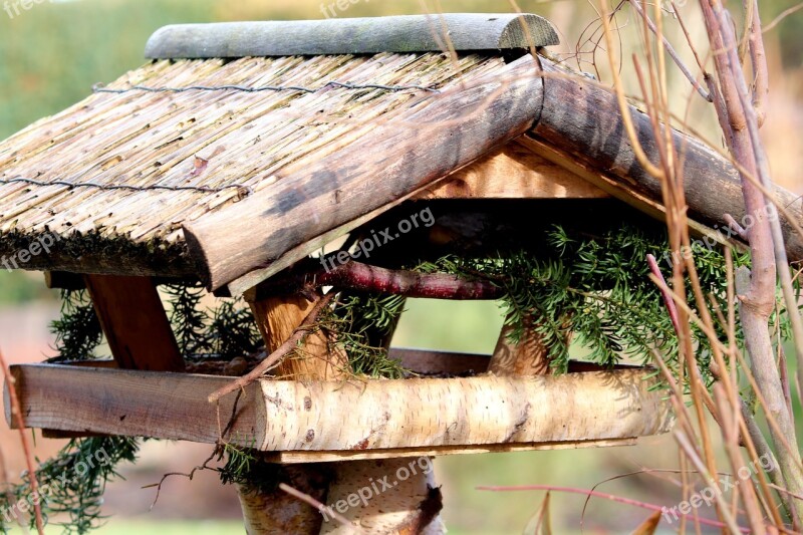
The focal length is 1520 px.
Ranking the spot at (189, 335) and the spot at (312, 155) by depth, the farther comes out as the spot at (189, 335).
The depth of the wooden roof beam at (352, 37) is 1.4 m.
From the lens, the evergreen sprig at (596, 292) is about 1.4 m away.
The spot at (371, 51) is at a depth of 1.4 m.
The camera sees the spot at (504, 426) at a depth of 1.3 m.
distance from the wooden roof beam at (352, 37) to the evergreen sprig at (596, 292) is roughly 0.3 m
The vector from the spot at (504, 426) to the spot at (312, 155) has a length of 0.3 m.
